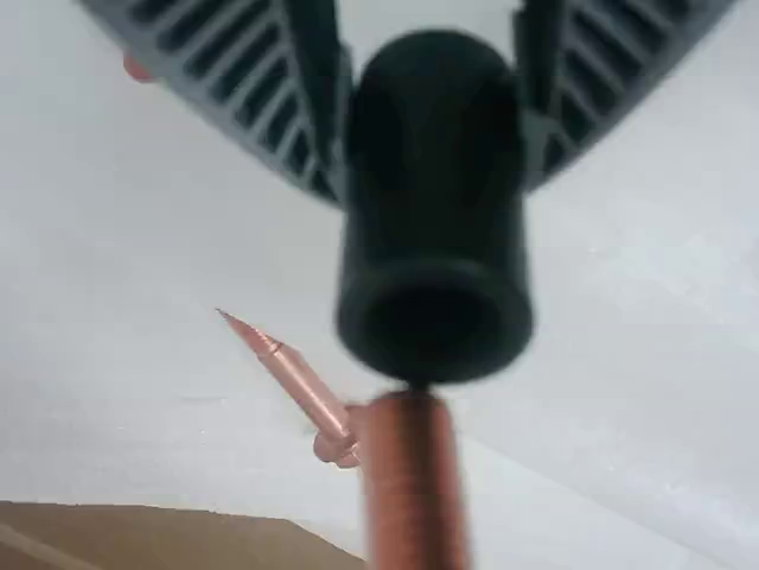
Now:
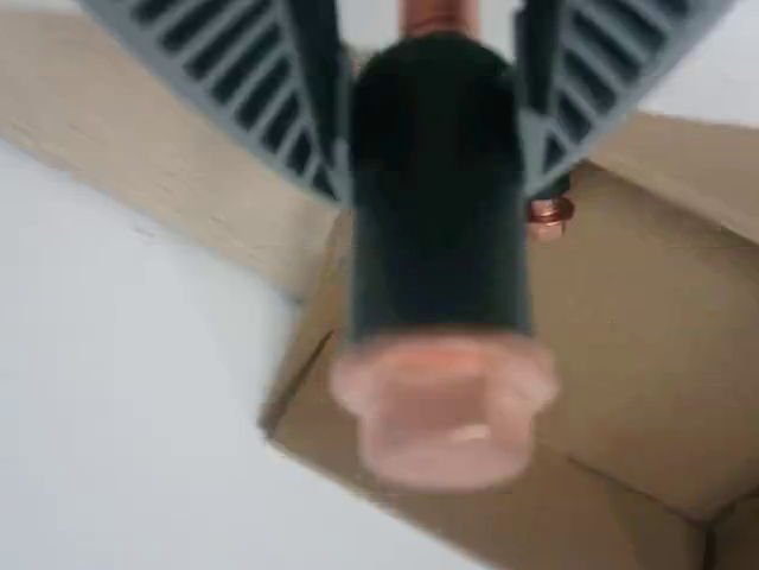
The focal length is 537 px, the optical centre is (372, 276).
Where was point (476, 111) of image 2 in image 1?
on the gripper
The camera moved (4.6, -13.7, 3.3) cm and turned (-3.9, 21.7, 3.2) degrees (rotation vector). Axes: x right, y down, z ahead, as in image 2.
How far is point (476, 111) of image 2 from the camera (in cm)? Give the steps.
Same point in image 1: it moves with the camera, so can't triangulate
Estimated depth: about 7.8 cm
